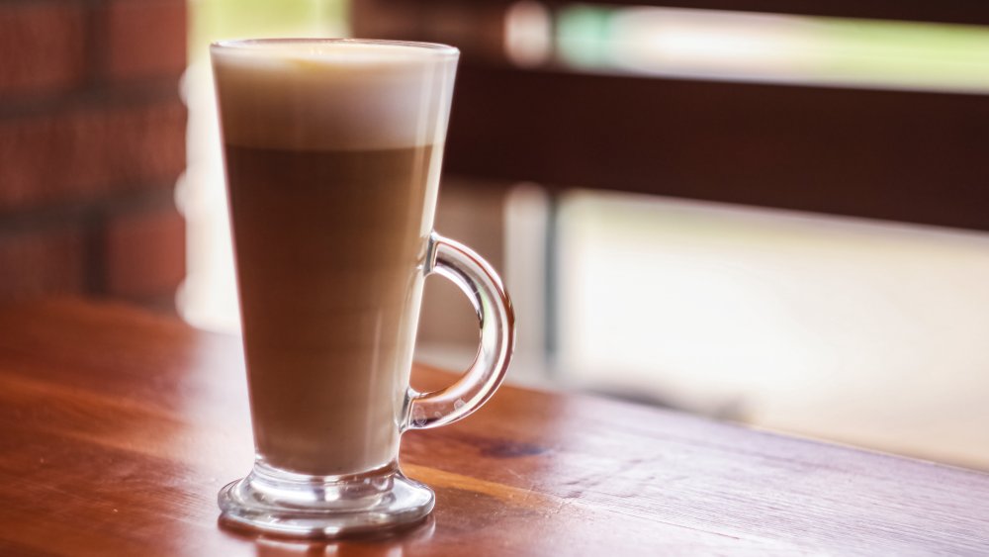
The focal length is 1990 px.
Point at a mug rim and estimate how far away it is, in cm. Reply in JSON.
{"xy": [332, 41], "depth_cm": 62.5}
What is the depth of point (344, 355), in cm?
60.9
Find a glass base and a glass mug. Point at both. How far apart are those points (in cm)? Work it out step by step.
Glass base: at (323, 503), depth ≈ 61.7 cm
Glass mug: at (341, 276), depth ≈ 59.9 cm
Offset in the image plane ≈ 7.1 cm
Depth offset = 61.7 - 59.9 = 1.8 cm
Total distance = sqrt(offset in the image plane^2 + depth offset^2) = sqrt(7.1^2 + 1.8^2) = 7.3 cm
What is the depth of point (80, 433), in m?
0.71
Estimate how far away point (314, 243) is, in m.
0.59
